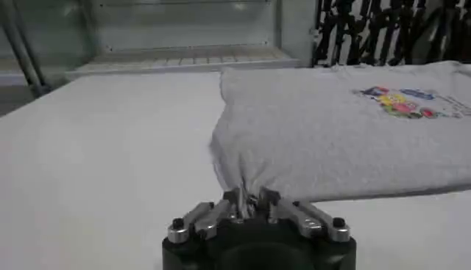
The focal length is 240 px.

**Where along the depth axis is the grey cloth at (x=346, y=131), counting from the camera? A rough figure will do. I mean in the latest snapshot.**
about 33 centimetres

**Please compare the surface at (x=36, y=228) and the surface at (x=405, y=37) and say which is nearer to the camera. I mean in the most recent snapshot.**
the surface at (x=36, y=228)

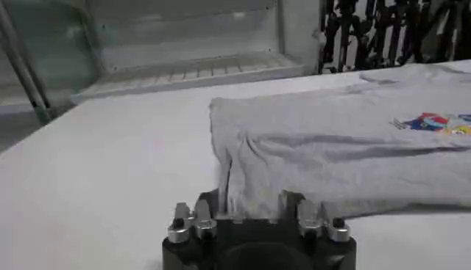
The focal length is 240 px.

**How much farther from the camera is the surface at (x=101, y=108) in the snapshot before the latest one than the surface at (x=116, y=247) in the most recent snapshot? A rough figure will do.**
22 centimetres

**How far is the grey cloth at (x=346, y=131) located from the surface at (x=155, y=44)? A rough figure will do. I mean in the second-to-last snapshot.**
about 116 centimetres

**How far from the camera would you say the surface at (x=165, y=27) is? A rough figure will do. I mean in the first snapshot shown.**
about 120 centimetres

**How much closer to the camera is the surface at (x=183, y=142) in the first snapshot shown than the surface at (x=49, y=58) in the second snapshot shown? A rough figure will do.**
51 centimetres

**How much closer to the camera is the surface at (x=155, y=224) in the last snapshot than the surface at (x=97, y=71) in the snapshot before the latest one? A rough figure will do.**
71 centimetres

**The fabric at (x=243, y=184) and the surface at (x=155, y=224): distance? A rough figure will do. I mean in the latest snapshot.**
about 9 centimetres

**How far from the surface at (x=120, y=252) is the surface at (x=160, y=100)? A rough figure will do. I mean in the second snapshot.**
about 40 centimetres

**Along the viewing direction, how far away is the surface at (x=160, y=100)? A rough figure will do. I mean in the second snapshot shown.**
about 54 centimetres

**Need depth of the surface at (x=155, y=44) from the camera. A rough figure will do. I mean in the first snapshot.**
about 123 centimetres

